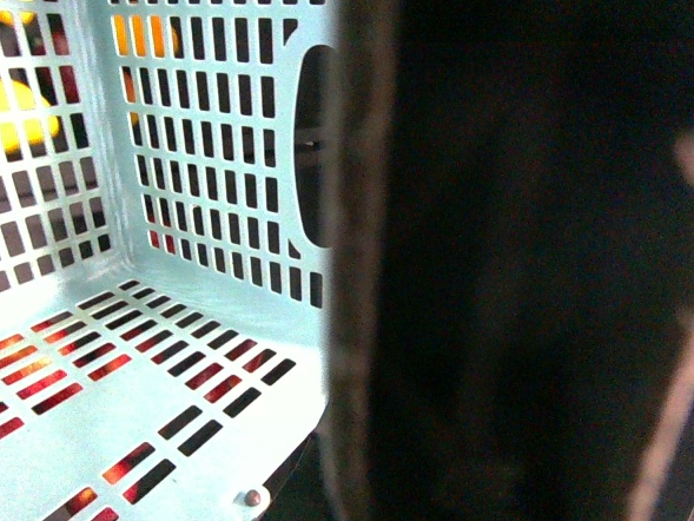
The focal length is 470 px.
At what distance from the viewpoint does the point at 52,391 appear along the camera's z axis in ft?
0.792

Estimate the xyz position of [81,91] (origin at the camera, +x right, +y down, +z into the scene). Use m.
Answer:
(-0.156, -0.099, 0.274)

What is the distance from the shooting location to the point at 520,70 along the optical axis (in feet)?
0.238

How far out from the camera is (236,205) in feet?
0.936

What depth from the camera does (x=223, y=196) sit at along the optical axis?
0.288m

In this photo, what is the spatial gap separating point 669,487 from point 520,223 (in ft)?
0.225

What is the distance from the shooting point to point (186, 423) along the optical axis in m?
0.228

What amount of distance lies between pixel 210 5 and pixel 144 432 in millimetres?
213

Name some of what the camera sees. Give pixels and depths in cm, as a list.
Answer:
- yellow oblong blob [15, 133]: 25.6 cm

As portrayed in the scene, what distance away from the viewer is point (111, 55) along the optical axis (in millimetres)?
269

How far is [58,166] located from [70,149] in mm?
13

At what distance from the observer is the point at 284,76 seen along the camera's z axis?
23.1 cm

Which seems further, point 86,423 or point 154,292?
point 154,292

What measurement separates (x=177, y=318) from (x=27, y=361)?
83 mm

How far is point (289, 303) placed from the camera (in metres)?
0.286

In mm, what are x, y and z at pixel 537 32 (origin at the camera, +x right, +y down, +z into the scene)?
(28, -34, 70)
